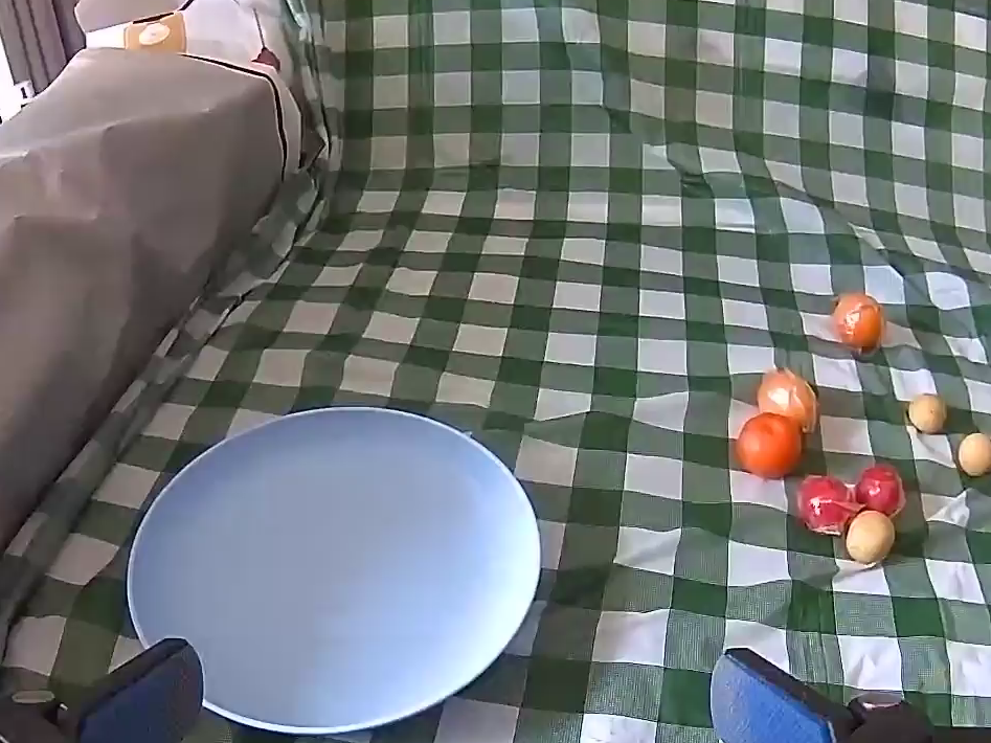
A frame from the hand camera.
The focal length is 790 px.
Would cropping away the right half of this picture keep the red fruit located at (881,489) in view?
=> No.
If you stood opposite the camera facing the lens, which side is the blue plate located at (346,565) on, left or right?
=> Right.
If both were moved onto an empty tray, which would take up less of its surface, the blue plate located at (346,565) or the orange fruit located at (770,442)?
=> The orange fruit.
